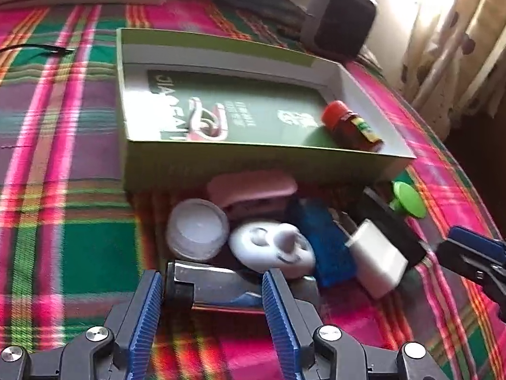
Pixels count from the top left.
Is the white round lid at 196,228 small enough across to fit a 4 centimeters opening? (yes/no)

Yes.

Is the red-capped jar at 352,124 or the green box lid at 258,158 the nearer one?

The green box lid.

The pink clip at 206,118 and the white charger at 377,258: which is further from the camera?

The pink clip.

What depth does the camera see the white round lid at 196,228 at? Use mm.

134 millimeters.

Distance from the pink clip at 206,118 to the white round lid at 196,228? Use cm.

9 centimeters.

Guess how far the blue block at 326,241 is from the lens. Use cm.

16 centimeters.

